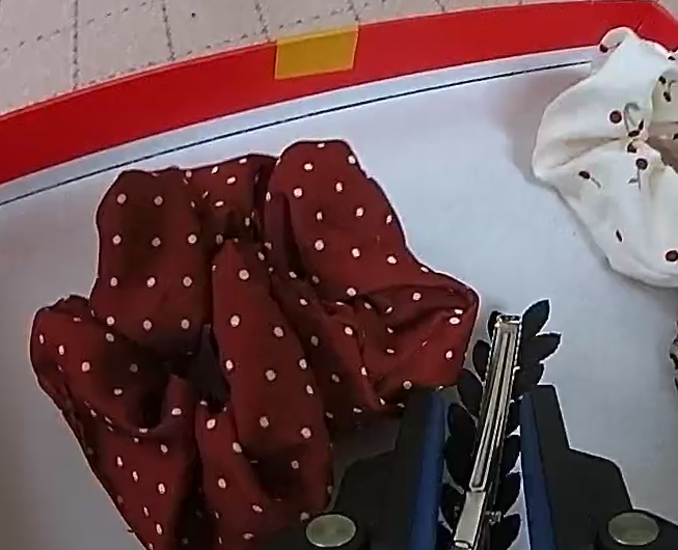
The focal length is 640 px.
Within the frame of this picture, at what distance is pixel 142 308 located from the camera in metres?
0.113

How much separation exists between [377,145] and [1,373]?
119 mm

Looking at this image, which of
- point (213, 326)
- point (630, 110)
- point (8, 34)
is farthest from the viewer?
point (8, 34)

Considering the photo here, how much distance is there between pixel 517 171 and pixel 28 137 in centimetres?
14.1

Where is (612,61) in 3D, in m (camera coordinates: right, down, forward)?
(0.071, -0.058, 0.153)

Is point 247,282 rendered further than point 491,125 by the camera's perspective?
No

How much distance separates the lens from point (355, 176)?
13.8cm

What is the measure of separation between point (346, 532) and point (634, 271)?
11.4 centimetres

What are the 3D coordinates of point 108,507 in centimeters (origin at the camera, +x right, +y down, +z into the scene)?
(-5.2, 5.0, 12.6)

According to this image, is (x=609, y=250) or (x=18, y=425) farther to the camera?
(x=609, y=250)

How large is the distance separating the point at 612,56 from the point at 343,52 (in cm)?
7.7

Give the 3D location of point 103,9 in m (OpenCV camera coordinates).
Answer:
(-0.094, -0.097, 0.218)

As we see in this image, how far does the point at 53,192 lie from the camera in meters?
0.166

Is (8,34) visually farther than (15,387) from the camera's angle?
Yes

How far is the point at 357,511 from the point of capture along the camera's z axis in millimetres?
89

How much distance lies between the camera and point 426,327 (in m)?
0.125

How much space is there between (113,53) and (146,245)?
0.123m

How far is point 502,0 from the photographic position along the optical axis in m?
0.238

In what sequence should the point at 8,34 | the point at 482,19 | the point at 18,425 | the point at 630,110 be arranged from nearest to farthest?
1. the point at 18,425
2. the point at 630,110
3. the point at 482,19
4. the point at 8,34

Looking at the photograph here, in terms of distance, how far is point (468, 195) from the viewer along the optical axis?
176 millimetres

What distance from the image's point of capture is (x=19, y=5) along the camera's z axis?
0.712ft

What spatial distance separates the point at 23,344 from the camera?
14.4cm

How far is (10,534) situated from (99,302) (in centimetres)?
5.9
